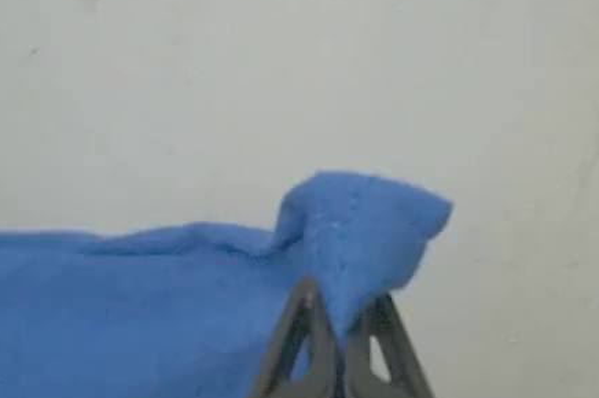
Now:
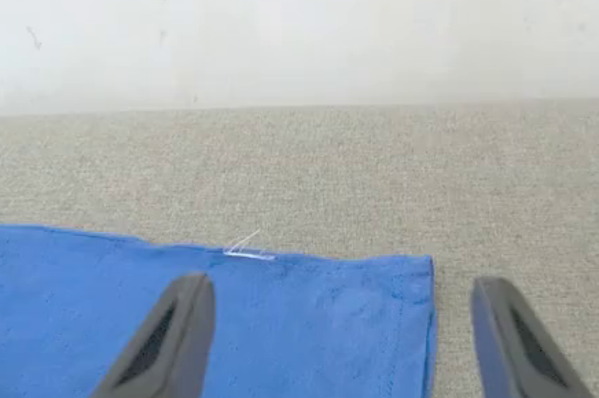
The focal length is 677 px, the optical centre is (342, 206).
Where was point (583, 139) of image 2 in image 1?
out of view
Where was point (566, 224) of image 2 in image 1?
out of view
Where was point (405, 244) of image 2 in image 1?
out of view
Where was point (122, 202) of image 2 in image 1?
out of view
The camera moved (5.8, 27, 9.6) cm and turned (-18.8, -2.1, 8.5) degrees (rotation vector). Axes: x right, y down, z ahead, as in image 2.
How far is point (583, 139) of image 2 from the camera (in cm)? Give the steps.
Same point in image 1: out of view, so can't triangulate
Depth ≈ 41.7 cm
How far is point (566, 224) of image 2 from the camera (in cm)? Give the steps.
Same point in image 1: out of view, so can't triangulate
Depth ≈ 34.8 cm
